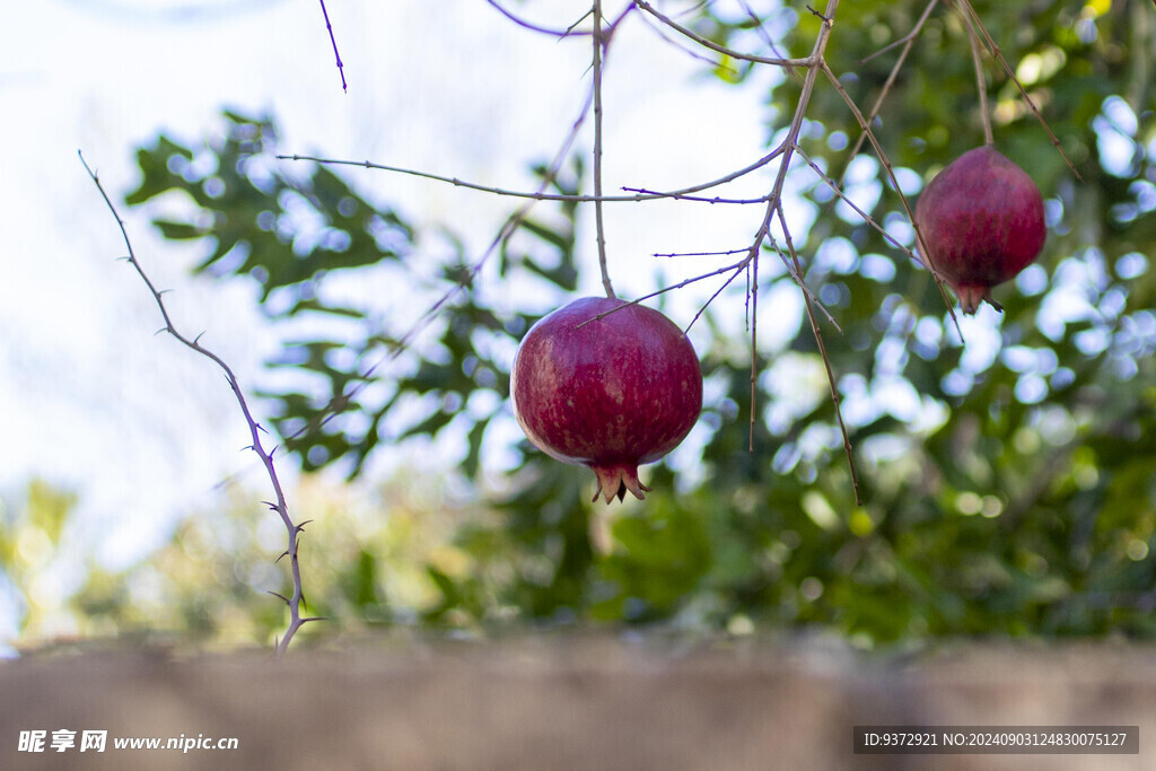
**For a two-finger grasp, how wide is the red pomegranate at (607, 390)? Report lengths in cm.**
8.2 centimeters

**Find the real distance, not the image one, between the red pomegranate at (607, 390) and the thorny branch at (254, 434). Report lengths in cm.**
20.6 centimeters

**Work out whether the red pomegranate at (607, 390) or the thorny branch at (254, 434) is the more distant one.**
the thorny branch

